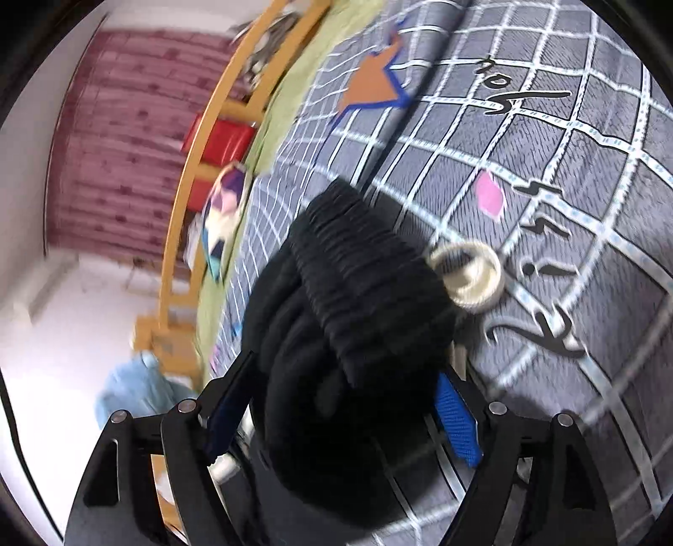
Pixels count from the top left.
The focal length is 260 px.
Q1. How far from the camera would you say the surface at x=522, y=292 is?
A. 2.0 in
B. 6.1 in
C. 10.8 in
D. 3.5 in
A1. D. 3.5 in

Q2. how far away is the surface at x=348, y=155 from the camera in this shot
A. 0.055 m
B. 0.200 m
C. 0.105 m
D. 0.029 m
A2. B. 0.200 m

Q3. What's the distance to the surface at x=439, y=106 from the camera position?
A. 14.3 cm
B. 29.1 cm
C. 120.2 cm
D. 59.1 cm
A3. A. 14.3 cm

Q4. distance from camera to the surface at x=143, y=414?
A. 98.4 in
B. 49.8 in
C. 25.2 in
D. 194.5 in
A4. C. 25.2 in

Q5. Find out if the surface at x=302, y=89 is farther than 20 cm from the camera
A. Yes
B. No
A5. A. Yes

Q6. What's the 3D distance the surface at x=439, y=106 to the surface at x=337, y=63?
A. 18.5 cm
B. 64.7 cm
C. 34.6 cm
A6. C. 34.6 cm

